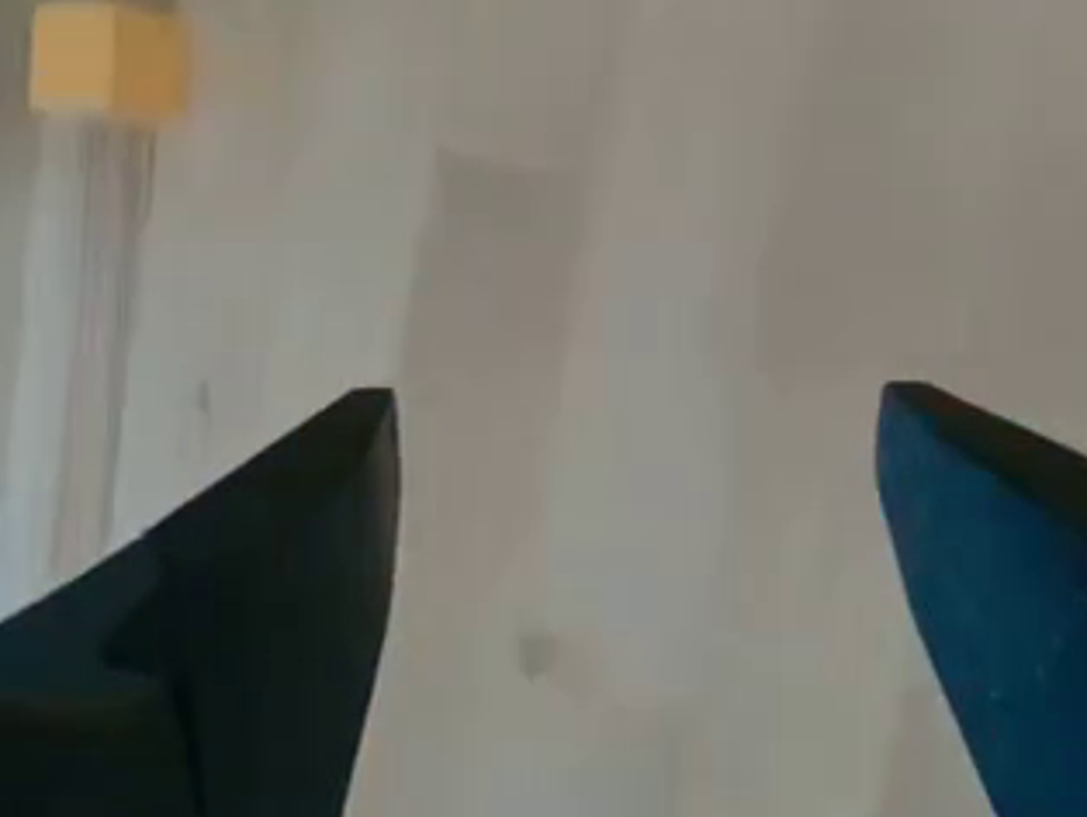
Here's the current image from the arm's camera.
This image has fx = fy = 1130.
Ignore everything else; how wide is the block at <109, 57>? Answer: Approximately 0.043 m.
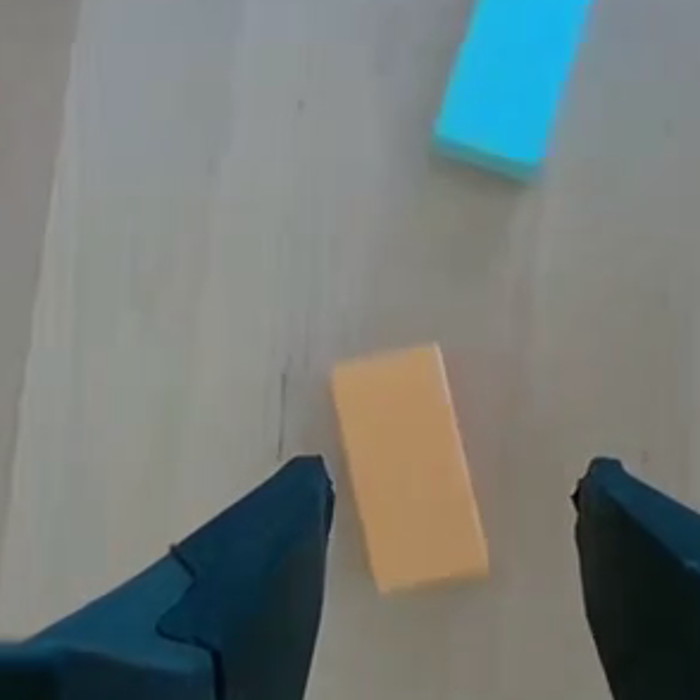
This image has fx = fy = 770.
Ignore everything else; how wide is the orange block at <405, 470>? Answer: Approximately 0.032 m.
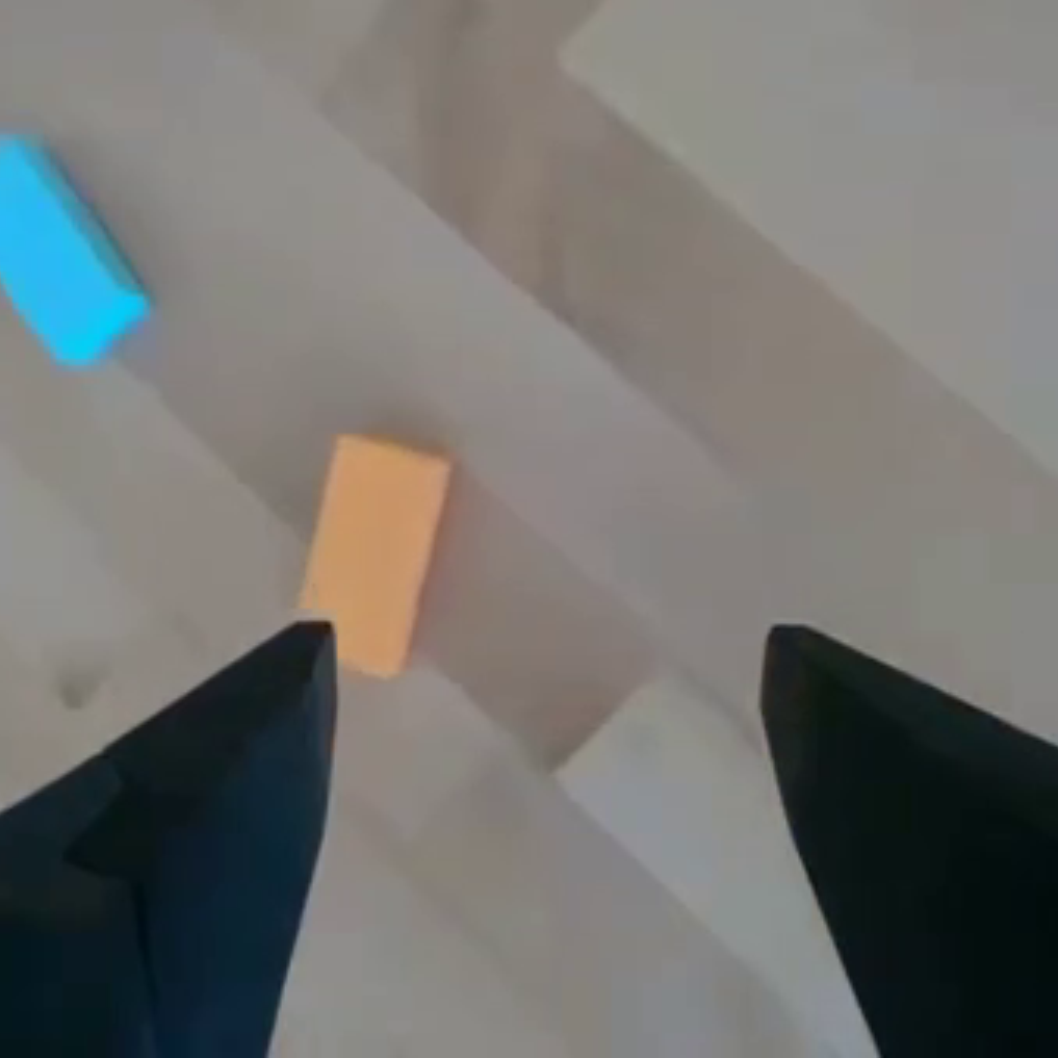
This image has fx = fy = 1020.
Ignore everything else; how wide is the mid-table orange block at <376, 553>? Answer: Approximately 0.033 m.
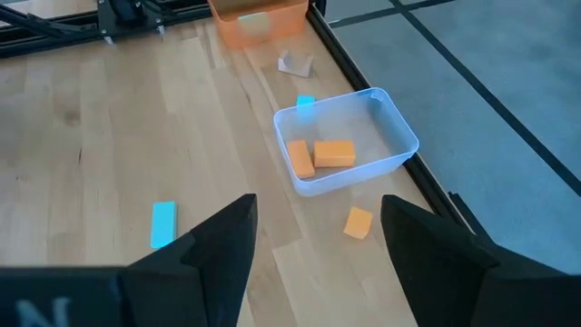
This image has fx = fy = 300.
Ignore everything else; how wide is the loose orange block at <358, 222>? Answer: Approximately 0.032 m.
